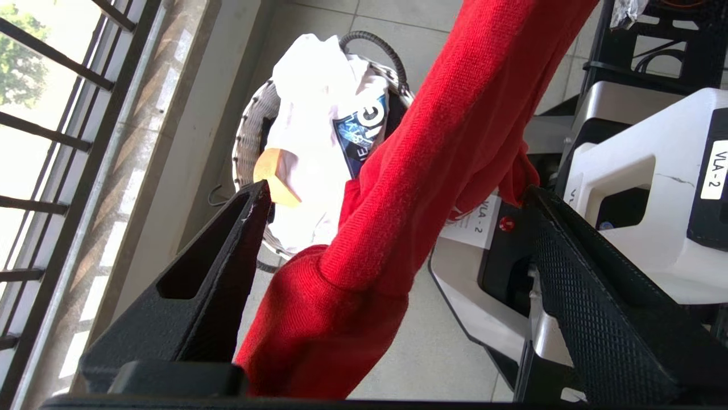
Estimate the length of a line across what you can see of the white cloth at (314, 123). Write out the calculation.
True size ~ 34.4 cm
Opposite edges: (274, 235), (341, 50)
Size in pixels = sqrt((341 - 274)**2 + (235 - 50)**2) = 197 px
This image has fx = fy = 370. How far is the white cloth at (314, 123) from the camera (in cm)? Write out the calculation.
Depth = focal length * true size / size in pixels = 370 * 34.4 / 197 = 64.6 cm
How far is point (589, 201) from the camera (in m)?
0.437
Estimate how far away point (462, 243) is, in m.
0.698
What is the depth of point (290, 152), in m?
0.669
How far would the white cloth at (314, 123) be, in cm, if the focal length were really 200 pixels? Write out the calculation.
Depth = focal length * true size / size in pixels = 200 * 34.4 / 197 = 34.9 cm
